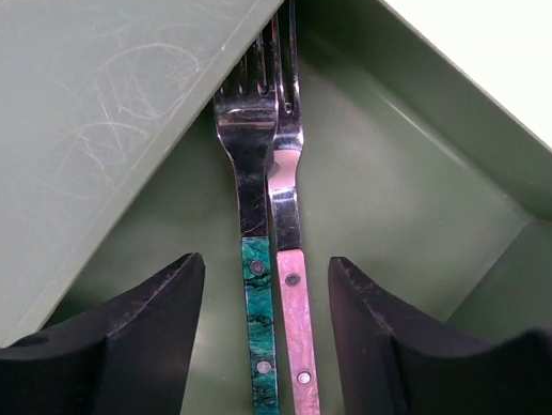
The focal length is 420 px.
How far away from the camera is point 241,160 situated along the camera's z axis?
16.0 cm

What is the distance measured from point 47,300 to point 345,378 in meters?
0.085

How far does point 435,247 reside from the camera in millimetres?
184

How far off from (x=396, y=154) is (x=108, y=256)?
0.130 meters

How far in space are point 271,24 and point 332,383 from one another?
153 mm

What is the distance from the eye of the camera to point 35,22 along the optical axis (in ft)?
0.351

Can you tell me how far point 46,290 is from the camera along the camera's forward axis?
10.9cm

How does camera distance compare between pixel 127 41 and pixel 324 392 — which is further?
pixel 324 392

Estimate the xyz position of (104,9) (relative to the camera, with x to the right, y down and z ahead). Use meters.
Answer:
(-0.043, -0.050, 0.106)

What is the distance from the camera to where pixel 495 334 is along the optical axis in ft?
0.529

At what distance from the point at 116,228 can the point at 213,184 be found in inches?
1.75

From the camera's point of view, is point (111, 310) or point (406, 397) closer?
point (406, 397)

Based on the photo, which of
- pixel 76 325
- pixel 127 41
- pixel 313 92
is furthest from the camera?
pixel 313 92

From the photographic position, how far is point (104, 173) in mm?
107

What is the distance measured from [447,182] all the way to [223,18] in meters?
0.122

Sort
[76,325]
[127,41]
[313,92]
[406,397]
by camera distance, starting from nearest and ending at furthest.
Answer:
1. [406,397]
2. [76,325]
3. [127,41]
4. [313,92]

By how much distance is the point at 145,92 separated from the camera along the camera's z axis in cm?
10.6

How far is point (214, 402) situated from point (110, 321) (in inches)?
4.78

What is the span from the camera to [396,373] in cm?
6.7

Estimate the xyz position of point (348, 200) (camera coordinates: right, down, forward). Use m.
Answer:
(0.031, -0.003, 0.179)

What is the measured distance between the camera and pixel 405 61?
0.143 m

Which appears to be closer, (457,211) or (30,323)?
(30,323)

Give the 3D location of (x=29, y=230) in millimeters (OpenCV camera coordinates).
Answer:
(-64, 6, 109)
